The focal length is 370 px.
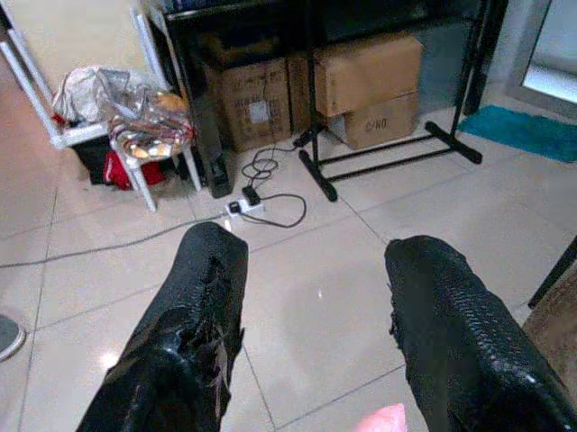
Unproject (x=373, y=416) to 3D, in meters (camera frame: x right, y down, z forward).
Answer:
(0.126, 0.307, 0.549)

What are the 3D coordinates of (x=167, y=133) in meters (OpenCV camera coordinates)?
(-0.426, -0.271, 1.276)

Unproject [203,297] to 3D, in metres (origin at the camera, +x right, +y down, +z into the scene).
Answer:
(-0.016, 0.016, 0.068)

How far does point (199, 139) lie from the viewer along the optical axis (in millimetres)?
1316

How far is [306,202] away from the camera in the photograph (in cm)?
138.7

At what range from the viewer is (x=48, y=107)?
148.6 cm

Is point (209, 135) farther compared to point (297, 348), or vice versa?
point (209, 135)

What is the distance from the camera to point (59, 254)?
1.31 meters

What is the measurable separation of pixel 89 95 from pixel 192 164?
516 mm

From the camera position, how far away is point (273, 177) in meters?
1.53

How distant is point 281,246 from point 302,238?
0.07 m

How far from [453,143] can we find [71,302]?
5.026 ft

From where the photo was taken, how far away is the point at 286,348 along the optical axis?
96.6cm

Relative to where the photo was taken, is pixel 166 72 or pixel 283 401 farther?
pixel 166 72

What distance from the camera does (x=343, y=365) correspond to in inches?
36.27

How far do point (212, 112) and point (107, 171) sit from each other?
1.808 feet

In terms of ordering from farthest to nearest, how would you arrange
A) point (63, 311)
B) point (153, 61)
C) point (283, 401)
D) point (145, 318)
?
point (153, 61) > point (63, 311) > point (283, 401) > point (145, 318)

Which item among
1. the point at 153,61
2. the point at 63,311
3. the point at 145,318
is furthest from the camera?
the point at 153,61

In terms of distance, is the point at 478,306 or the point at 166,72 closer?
the point at 478,306

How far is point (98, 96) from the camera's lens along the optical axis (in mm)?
1420

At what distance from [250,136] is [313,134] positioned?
0.39m

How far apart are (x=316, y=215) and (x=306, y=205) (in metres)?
0.07

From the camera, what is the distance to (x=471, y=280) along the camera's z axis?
7.3cm
